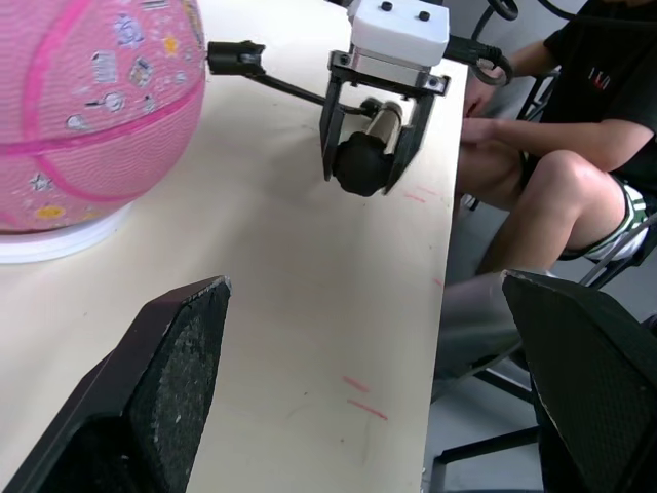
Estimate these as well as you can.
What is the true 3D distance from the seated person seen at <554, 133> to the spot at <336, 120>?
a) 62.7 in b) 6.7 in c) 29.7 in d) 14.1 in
c
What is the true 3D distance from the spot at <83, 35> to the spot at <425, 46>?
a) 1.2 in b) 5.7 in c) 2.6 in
b
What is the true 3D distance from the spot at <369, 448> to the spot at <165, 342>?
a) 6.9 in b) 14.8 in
a
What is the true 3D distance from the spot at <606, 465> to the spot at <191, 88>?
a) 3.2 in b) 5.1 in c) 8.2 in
c
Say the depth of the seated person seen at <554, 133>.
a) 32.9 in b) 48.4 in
a
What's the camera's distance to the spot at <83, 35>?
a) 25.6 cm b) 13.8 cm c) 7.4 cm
b
